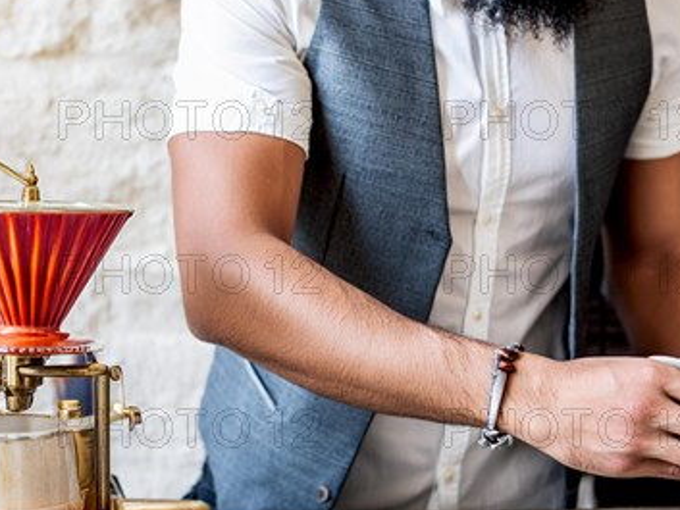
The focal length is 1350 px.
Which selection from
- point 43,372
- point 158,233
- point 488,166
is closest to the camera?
point 43,372

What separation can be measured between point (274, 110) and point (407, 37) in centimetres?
18

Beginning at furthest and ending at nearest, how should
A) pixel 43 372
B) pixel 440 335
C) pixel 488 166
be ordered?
1. pixel 488 166
2. pixel 440 335
3. pixel 43 372

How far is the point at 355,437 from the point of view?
1484 millimetres

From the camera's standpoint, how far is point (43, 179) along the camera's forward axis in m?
1.77

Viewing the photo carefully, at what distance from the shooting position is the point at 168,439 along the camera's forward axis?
6.04ft

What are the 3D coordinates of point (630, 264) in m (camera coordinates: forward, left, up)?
(1.72, -0.36, -0.01)

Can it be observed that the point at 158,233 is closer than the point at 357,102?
No

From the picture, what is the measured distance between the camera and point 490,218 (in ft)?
5.05

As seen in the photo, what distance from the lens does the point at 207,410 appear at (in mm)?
1663

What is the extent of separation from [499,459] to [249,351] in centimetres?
41

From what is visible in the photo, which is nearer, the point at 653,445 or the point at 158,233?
the point at 653,445

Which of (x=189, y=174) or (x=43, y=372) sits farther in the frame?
(x=189, y=174)

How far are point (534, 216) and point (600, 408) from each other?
1.49 ft

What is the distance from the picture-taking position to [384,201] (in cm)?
146

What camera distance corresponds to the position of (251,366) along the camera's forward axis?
157 cm

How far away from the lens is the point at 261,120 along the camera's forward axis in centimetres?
138

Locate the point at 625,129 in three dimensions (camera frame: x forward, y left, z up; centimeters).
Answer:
(160, -33, 15)

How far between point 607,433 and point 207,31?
0.60 metres

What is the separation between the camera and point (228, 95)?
139 centimetres

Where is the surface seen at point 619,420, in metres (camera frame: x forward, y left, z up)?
(1.15, -0.23, -0.14)

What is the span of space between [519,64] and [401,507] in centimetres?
53

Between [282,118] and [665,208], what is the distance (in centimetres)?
55
